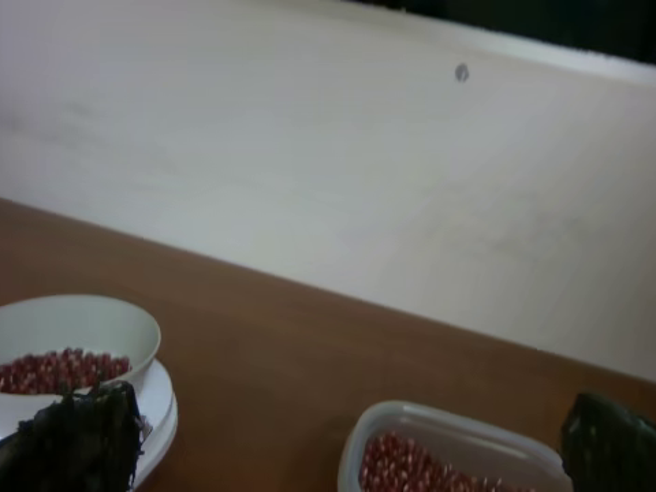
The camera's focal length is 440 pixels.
depth of point (x=599, y=231) -> Estimated at 553 millimetres.
Is the distance from the camera to point (x=130, y=350) greater than the distance to point (x=261, y=208)? -> No.
Estimate how far from the lens point (x=246, y=315) is. -> 557 millimetres from the camera.
what is distance of point (x=332, y=310) to the camera -> I'd say 607 millimetres.
I want to know how far point (x=204, y=62) is from the camera. -> Point (x=204, y=62) sits about 617 millimetres away.
Checking: how far is point (x=228, y=381) from my camera right now? -> It's 432 millimetres away.
